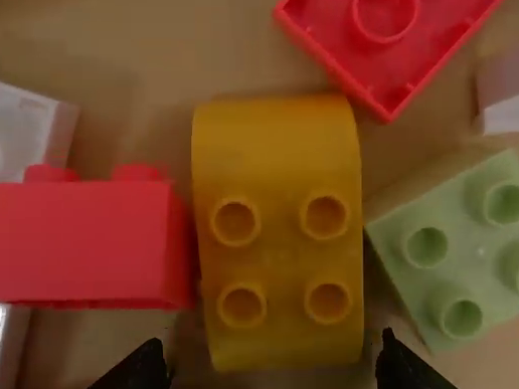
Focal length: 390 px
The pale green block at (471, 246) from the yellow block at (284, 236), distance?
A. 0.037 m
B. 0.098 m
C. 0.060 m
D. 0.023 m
A
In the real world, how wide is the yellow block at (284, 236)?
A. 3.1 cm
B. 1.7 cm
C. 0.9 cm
A
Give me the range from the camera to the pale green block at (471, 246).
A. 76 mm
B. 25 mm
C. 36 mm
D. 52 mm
A
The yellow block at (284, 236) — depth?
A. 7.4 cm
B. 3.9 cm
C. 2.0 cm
A
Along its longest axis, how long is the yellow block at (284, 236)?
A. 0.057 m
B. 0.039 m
A
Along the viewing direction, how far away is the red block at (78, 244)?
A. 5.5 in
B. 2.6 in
B
